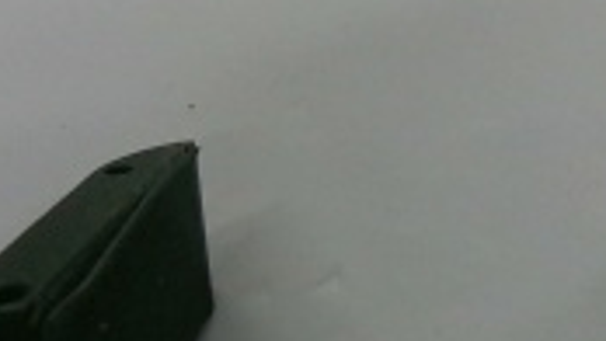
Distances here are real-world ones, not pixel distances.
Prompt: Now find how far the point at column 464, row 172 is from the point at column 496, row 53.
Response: 2.2 cm.

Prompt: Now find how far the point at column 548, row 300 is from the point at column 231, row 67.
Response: 6.2 cm.

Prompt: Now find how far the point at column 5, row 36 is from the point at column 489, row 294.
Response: 9.1 cm.

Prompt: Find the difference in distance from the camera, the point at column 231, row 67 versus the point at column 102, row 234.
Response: 5.4 cm.

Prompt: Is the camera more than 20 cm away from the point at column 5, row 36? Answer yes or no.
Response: No.

